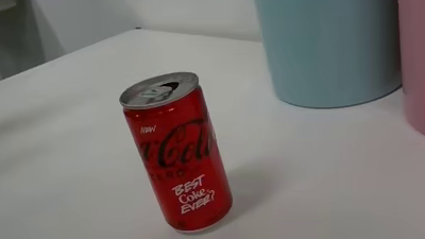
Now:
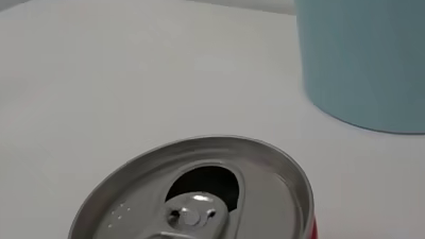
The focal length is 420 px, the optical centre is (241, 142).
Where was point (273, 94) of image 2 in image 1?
[253, 91]
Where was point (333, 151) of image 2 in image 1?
[276, 118]
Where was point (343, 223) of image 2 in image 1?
[268, 149]
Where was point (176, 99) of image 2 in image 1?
hidden
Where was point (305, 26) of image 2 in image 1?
[265, 45]
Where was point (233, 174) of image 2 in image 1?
[177, 81]
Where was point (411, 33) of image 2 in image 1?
[312, 45]
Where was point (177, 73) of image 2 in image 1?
hidden
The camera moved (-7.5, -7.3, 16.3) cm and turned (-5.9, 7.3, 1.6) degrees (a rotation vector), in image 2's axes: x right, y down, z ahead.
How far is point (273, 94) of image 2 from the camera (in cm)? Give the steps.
Same point in image 1: (253, 91)
Lens distortion: small
With the camera's turn undone = (253, 91) rotated by (5.9, -7.3, -1.6) degrees = (197, 46)
Disparity in x = 197 - 273 = -76 px
Pixels from centre = 197 - 241 = -44 px
Depth = (focal length * move right - pixels from centre * move ahead) / disparity = (420 * (-7.5) - (-44) * 16.3) / (-76) = (-3150 - (-717.2)) / (-76) = -2432.8 / (-76) = 32.0 cm
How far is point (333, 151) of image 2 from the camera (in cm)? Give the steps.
Same point in image 1: (276, 118)
Lens distortion: small
With the camera's turn undone = (276, 118) rotated by (5.9, -7.3, -1.6) degrees = (221, 74)
Disparity in x = 221 - 333 = -112 px
Pixels from centre = 221 - 241 = -20 px
Depth = (focal length * move right - pixels from centre * move ahead) / disparity = (420 * (-7.5) - (-20) * 16.3) / (-112) = (-3150 - (-326)) / (-112) = -2824 / (-112) = 25.2 cm
